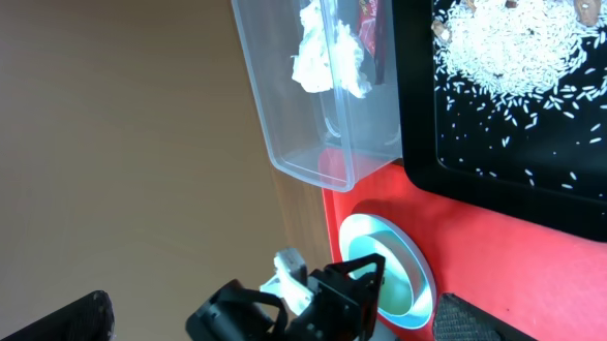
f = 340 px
Input: How far is it from the fingertips to the red tray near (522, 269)?
(A) 16.9 centimeters
(B) 8.5 centimeters
(C) 33.6 centimeters
(D) 66.8 centimeters
Output: C
